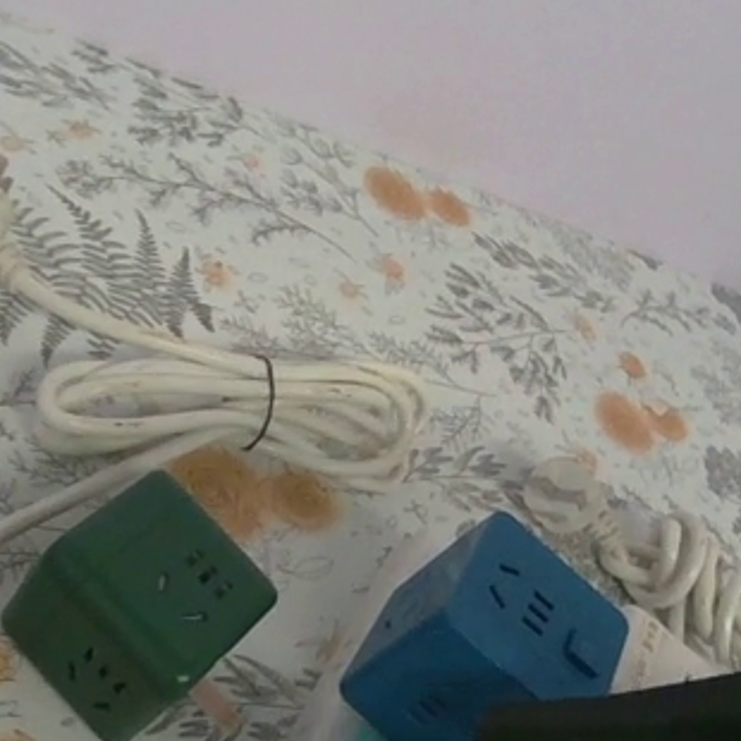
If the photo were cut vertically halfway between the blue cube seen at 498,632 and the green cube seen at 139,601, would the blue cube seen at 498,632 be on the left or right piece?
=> right
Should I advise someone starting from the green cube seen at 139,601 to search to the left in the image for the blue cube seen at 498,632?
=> no
